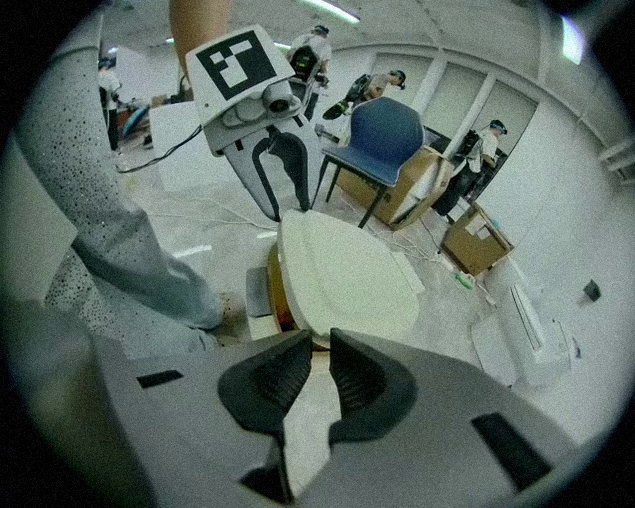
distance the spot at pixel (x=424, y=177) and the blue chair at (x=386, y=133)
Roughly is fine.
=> 37 cm
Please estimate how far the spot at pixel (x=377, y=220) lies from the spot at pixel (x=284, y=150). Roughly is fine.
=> 117 cm
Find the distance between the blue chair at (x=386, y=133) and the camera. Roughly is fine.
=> 74 cm
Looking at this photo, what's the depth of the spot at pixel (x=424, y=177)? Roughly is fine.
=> 81 cm
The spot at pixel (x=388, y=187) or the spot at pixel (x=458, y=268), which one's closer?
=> the spot at pixel (x=388, y=187)
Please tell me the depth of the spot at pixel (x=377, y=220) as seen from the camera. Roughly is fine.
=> 121 cm
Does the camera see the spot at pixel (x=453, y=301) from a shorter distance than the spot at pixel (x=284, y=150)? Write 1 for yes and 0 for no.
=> 0
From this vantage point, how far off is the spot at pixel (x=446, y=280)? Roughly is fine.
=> 103 cm
